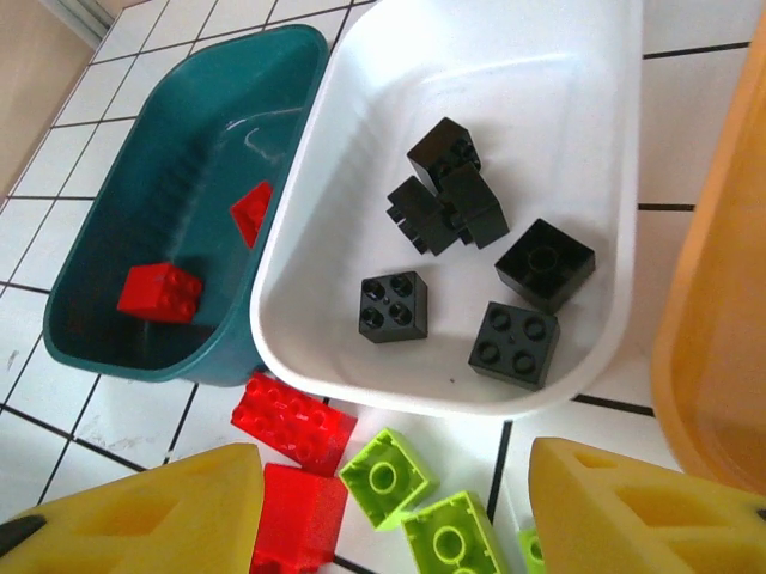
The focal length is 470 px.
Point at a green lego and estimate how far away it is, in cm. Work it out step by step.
Position in the image: (387, 477)
Edge pixels: (359, 452), (412, 507)
Span in pixels = sqrt((412 - 359)^2 + (507 - 452)^2) = 76 px
Physical span ≈ 3.4 cm
Depth = focal length * physical span / span in pixels = 470 * 3.4 / 76 = 21.0 cm
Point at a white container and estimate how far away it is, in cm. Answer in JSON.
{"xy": [539, 77], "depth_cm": 28.7}
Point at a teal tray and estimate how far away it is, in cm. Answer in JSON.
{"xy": [219, 126], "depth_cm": 39.0}
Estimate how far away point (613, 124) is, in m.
0.252
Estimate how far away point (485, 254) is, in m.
0.256
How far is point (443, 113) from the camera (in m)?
0.308
